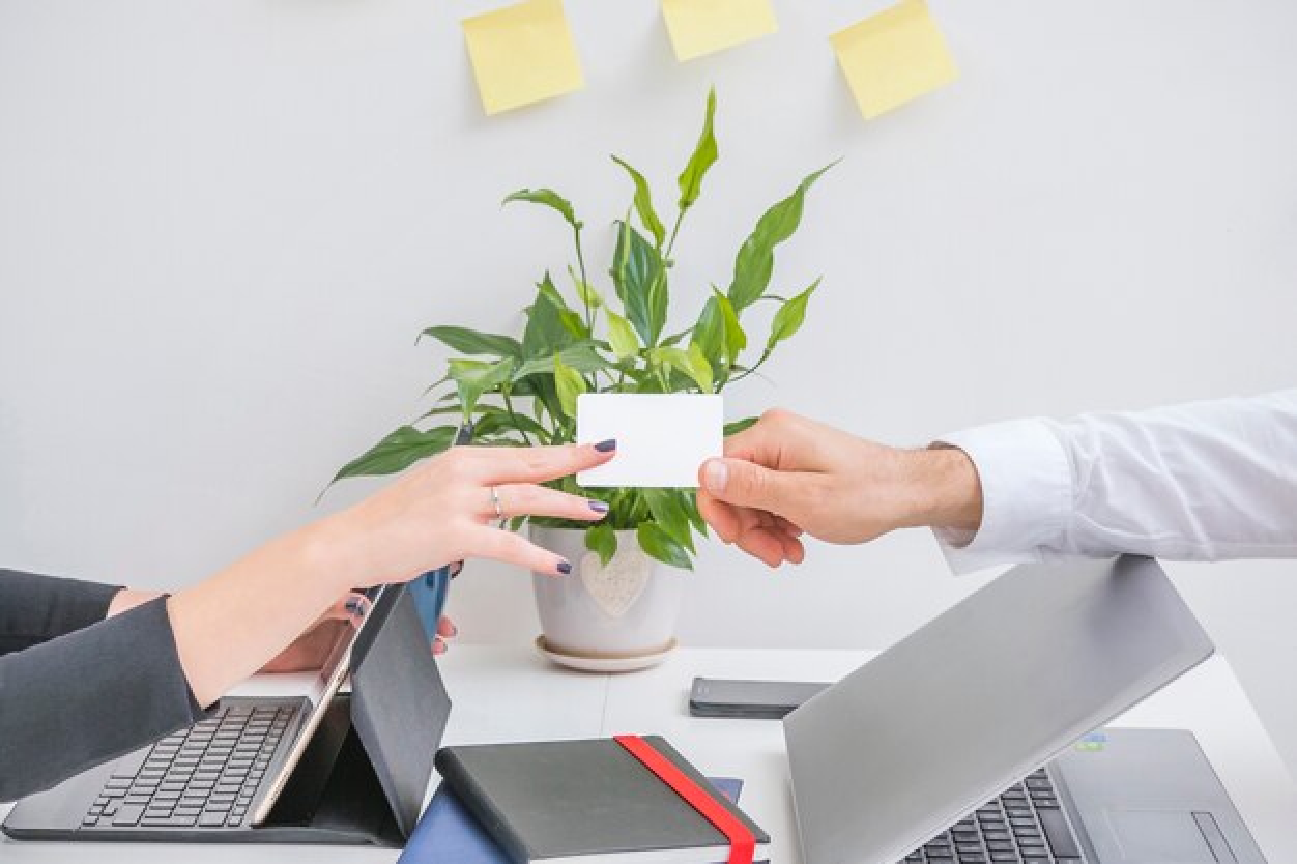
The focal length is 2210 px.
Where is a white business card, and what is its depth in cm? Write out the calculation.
Pixel: (651, 438)
Edges: (577, 440), (724, 434)
Apparent span = sqrt((724 - 577)^2 + (440 - 434)^2) = 147 px
True span: about 8.8 cm
Distance = focal length * true span / apparent span = 2210 * 8.8 / 147 = 132.3 cm
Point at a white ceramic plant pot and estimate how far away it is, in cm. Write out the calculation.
Pixel: (606, 606)
Edges: (533, 574), (674, 639)
Apparent span = sqrt((674 - 533)^2 + (639 - 574)^2) = 155 px
True span: about 11.2 cm
Distance = focal length * true span / apparent span = 2210 * 11.2 / 155 = 159.7 cm
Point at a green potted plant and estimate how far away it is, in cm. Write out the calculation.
Pixel: (608, 361)
Edges: (545, 647), (711, 96)
Apparent span = sqrt((711 - 545)^2 + (647 - 96)^2) = 575 px
True span: about 41.8 cm
Distance = focal length * true span / apparent span = 2210 * 41.8 / 575 = 160.7 cm
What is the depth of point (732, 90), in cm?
173.6
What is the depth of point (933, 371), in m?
1.768
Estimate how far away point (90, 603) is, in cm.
150.0
